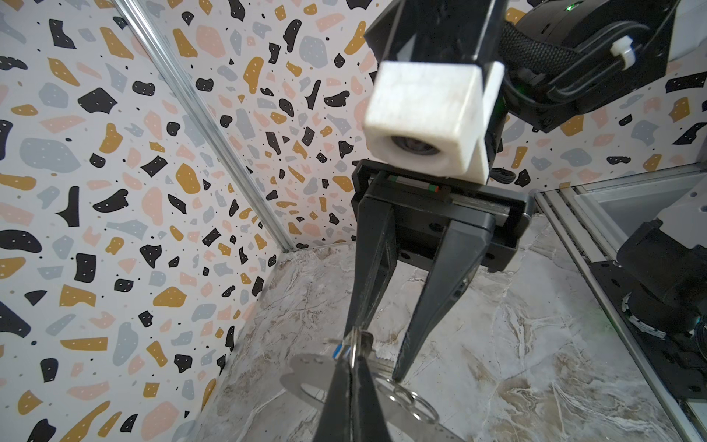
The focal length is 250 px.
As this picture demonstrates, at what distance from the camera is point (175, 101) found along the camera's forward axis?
0.577 meters

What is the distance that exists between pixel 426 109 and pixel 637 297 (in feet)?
1.604

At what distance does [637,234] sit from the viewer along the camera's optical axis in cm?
30.5

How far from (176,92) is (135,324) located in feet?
1.569

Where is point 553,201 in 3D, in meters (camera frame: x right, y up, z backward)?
(0.469, 0.069, -0.566)

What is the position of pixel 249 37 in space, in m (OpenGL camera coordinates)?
(-0.204, 0.379, -0.513)

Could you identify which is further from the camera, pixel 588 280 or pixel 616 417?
pixel 588 280

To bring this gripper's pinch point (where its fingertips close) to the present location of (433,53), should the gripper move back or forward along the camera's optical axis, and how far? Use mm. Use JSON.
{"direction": "back", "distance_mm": 29}

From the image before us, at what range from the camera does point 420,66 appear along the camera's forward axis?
0.069m

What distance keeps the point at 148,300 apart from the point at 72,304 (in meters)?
0.105

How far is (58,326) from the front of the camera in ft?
1.196

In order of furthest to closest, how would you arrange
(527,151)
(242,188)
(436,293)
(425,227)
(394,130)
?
(242,188), (527,151), (425,227), (436,293), (394,130)

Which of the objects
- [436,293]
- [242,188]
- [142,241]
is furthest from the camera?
[242,188]

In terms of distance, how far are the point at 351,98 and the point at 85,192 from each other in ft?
1.682

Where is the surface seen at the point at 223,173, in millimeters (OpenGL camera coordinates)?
(-340, 153, -676)

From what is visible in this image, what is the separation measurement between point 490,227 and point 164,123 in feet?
2.224

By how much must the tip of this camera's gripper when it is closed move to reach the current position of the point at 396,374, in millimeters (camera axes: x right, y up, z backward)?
(24, -13, -27)

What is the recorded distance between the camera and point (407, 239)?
174mm

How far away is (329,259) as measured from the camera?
70.8 centimetres

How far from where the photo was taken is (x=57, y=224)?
380 millimetres

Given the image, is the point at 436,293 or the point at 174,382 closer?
the point at 436,293

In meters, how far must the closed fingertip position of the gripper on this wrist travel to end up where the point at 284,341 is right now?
0.518

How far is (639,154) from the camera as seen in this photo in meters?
0.508

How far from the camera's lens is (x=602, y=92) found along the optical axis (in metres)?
0.145

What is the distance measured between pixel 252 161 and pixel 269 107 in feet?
0.521

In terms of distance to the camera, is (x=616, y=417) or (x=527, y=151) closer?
(x=616, y=417)

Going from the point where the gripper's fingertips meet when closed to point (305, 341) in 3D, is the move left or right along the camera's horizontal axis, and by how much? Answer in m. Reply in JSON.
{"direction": "left", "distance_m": 0.094}
